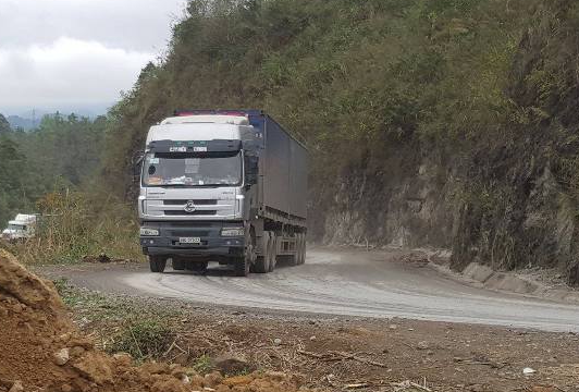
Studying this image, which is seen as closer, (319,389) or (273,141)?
(319,389)

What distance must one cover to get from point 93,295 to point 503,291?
923cm

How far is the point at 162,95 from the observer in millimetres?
65970

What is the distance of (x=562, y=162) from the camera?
1828 centimetres

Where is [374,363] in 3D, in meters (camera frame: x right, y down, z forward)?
(0.78, 1.52, 7.45)

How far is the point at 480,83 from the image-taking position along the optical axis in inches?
987

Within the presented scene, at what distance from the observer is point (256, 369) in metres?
7.27

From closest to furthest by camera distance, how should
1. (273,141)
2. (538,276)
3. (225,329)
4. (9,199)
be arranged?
(225,329) < (538,276) < (273,141) < (9,199)

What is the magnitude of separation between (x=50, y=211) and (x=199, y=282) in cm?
984

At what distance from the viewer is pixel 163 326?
26.5 ft

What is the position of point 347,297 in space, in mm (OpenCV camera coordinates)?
(1070, 1870, 15087)

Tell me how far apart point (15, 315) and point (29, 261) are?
17.3 metres

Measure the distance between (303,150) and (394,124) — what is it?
10.3 m

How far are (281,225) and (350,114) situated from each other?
17845mm

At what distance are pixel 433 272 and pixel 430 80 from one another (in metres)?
15.7

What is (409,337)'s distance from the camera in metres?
8.95

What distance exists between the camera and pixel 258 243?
2056 cm

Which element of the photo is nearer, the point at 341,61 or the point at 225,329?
the point at 225,329

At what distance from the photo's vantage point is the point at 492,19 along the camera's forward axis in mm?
32604

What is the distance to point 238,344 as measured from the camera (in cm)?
811

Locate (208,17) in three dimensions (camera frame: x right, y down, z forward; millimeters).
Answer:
(-6443, -14144, 65542)

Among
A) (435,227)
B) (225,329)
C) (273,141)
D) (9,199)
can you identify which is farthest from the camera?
(9,199)
